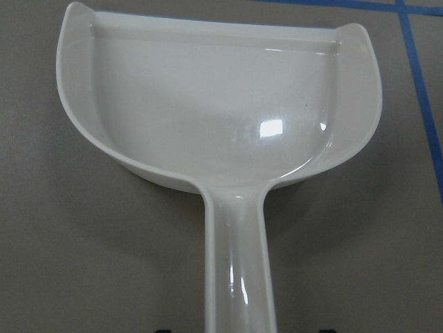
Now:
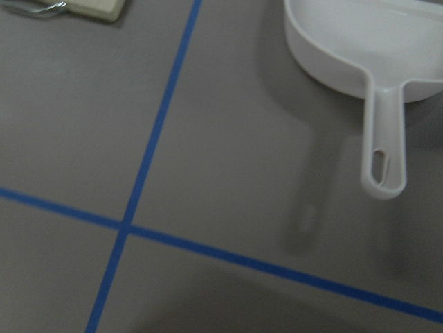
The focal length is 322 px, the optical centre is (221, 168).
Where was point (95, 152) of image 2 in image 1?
out of view
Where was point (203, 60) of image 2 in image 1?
out of view
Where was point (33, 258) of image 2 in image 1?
out of view
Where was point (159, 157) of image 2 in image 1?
out of view
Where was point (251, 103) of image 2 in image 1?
[46, 251]
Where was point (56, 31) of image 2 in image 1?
out of view
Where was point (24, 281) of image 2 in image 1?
out of view
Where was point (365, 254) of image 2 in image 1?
out of view
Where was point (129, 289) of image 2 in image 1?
out of view
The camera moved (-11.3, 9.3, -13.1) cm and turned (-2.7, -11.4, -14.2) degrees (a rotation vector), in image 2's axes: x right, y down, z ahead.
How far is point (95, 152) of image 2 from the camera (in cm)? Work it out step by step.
Match in image 1: out of view, so can't triangulate
Depth ≈ 35.0 cm
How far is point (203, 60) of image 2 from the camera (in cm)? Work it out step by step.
Match in image 1: out of view, so can't triangulate
Depth ≈ 37.7 cm
